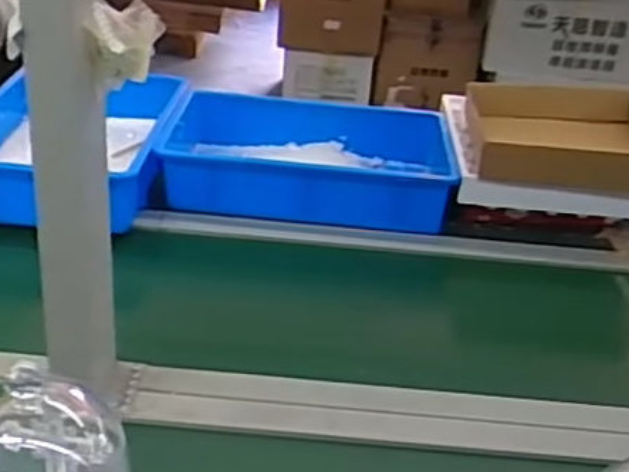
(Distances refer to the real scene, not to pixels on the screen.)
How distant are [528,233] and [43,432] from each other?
0.78m

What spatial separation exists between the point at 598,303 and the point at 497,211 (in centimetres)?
29.3

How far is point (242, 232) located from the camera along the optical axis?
1.18 meters

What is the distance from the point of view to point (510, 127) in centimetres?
126.2

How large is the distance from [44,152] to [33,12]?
0.11 metres

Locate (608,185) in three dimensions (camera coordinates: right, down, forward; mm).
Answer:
(381, -65, 1115)

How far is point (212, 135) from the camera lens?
139.6cm

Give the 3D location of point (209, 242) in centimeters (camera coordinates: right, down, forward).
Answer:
(-15.0, 0.9, 122.3)

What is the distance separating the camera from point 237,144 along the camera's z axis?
1397 millimetres

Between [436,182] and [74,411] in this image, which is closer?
[74,411]

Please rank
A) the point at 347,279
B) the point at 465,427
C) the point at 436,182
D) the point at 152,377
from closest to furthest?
the point at 465,427, the point at 152,377, the point at 436,182, the point at 347,279

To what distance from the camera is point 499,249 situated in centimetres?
121.2

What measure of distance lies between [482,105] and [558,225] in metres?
0.23

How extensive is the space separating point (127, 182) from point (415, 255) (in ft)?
1.38

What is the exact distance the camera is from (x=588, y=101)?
1327 mm

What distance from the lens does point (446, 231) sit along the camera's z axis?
120.6 cm

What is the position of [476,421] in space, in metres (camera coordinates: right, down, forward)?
(0.151, 0.173, 0.798)

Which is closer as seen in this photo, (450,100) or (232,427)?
(232,427)

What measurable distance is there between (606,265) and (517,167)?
23.2 cm

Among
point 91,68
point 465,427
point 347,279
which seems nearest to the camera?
point 91,68

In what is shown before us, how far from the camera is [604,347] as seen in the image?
4.570 ft

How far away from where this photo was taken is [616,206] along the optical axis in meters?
1.14

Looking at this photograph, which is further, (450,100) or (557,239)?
(450,100)
